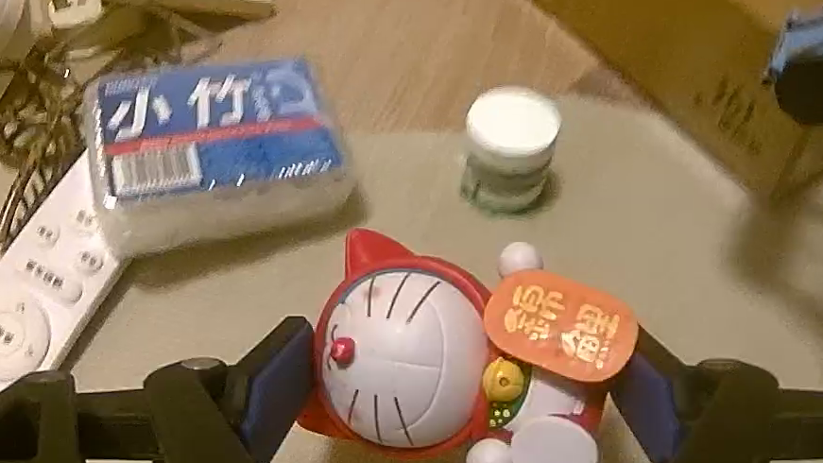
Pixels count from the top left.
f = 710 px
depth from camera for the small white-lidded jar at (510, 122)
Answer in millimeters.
232 millimeters
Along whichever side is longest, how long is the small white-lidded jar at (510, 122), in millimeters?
43 millimeters
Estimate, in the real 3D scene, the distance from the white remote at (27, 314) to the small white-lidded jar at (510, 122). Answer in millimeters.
169 millimeters
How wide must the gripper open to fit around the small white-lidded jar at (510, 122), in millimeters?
28 millimeters
